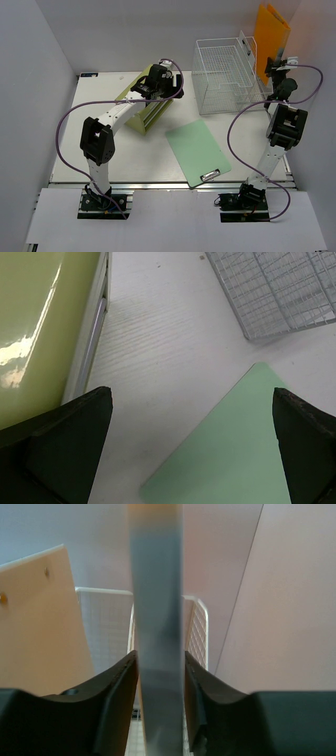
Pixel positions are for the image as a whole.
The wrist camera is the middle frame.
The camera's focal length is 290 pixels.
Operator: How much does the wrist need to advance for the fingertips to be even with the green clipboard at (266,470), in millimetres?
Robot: 45
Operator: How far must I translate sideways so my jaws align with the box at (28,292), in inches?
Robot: left: 2.5
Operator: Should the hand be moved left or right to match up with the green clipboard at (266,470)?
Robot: right
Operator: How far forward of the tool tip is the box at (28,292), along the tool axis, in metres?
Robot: 0.012
